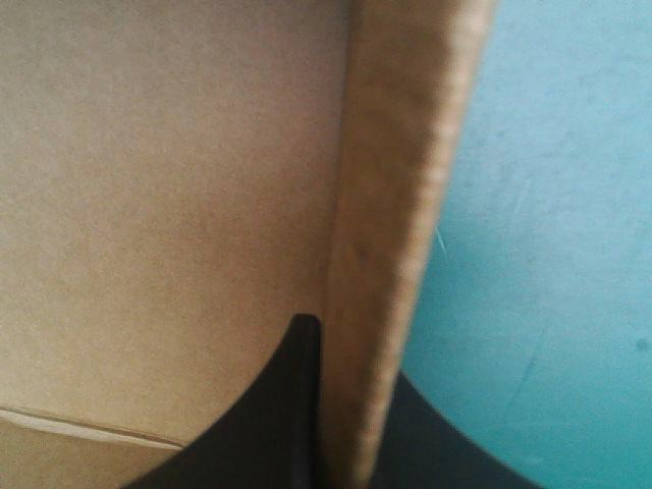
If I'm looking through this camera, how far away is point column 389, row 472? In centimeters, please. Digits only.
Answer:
6.2
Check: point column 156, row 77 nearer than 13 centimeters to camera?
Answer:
No.
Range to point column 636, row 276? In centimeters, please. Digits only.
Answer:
17.0
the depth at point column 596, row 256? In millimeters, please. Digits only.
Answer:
171
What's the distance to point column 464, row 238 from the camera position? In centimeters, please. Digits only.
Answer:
17.7
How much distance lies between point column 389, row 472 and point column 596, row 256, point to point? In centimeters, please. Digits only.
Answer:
13.9
